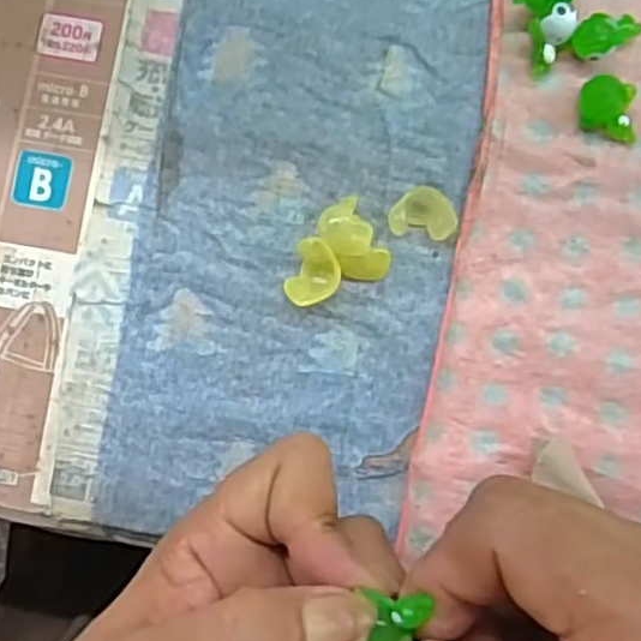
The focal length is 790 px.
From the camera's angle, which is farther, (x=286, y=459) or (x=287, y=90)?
(x=287, y=90)

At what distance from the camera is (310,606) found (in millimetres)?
208

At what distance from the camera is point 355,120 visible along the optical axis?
0.951ft

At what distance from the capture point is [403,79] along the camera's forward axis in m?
0.29

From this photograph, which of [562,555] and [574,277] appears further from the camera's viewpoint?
[574,277]

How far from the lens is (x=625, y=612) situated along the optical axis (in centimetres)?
17.8

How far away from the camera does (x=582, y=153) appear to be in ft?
0.94

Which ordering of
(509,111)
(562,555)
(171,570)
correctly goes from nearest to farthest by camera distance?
(562,555), (171,570), (509,111)

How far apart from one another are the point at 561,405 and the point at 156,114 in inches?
7.22

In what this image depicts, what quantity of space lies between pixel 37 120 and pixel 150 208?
0.183ft

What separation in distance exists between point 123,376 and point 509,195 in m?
0.16

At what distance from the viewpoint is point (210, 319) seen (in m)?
0.29

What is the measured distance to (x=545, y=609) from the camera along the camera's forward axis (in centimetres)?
18.7

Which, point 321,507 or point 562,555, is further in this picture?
point 321,507

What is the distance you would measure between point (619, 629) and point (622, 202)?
16.3 cm

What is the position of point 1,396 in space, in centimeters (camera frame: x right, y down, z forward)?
(-11.8, 2.8, 29.5)

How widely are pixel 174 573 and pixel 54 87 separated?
0.599ft

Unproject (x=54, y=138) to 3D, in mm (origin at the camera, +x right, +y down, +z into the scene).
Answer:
(-100, -69, 294)

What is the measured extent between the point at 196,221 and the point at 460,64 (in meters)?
0.11

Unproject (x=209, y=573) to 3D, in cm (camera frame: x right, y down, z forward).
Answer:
(-3.2, 7.2, 23.0)

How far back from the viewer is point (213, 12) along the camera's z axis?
0.964ft

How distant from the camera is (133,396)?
29.2cm

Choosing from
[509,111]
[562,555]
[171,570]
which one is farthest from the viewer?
[509,111]
